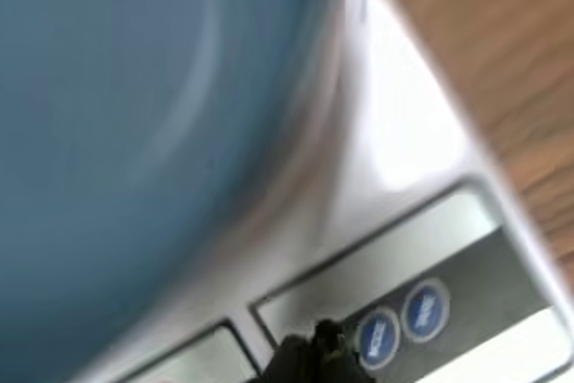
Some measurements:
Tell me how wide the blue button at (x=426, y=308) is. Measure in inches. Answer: 0.5 inches
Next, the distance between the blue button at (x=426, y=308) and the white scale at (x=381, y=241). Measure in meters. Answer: 0.021 meters
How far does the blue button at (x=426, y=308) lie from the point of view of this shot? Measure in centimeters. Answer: 13.6 centimeters
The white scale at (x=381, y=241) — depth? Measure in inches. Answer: 5.3 inches
